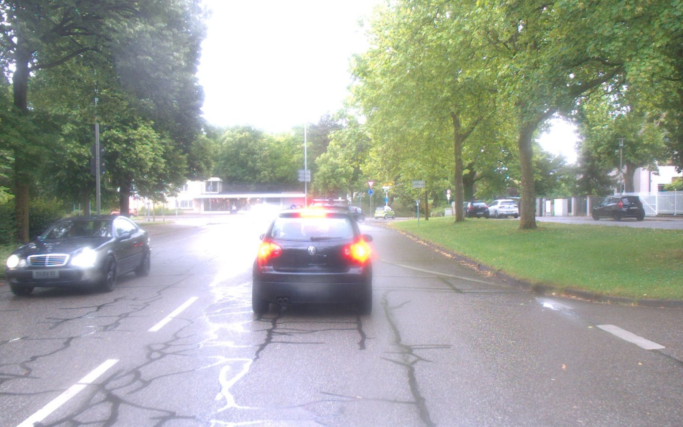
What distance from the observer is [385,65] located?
23697 mm

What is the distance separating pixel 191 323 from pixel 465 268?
9.94 metres

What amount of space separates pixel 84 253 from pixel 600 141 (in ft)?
150

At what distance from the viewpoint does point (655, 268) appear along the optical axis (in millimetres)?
12897

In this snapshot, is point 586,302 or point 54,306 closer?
point 54,306

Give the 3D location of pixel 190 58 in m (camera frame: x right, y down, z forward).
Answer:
(-4.81, -4.70, 20.21)

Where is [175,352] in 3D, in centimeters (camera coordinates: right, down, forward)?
(-179, 142, 685)

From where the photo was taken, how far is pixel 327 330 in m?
7.98

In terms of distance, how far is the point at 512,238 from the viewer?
23.6m

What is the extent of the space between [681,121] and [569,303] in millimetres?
5981

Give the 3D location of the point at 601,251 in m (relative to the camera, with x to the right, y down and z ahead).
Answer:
(6.59, 0.92, 16.29)

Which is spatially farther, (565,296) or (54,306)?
(565,296)

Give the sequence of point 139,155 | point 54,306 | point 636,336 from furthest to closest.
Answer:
1. point 139,155
2. point 54,306
3. point 636,336

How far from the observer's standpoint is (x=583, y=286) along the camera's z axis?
11838 millimetres

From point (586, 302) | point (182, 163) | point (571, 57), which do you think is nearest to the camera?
point (586, 302)

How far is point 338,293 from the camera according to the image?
27.7 ft

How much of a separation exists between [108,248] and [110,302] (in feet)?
6.96

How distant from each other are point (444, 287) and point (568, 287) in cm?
229

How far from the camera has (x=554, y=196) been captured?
196ft

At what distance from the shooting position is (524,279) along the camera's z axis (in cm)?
1340

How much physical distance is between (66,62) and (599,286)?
16.8m

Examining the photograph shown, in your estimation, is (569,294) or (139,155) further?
(139,155)

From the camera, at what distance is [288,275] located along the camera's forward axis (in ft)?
27.8
